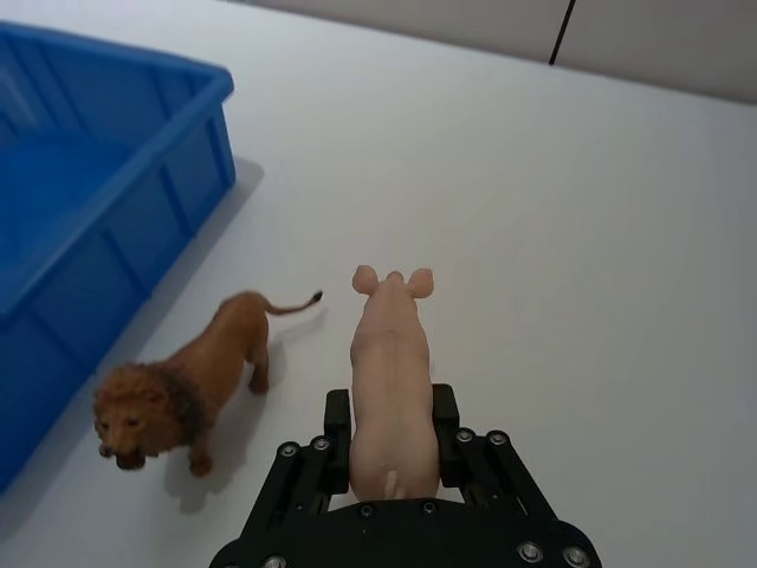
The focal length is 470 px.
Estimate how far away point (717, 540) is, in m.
0.193
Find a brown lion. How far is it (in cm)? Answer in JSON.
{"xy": [178, 385], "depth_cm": 15.7}
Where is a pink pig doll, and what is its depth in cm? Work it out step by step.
Location: (389, 355)
Edges: (351, 382), (431, 382)
Size in the image = 431 - 351 = 80 px
True size ~ 2.7 cm
Distance from the camera = focal length * true size / size in the image = 470 * 2.7 / 80 = 15.9 cm
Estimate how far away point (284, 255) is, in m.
0.276
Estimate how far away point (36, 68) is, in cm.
29.1
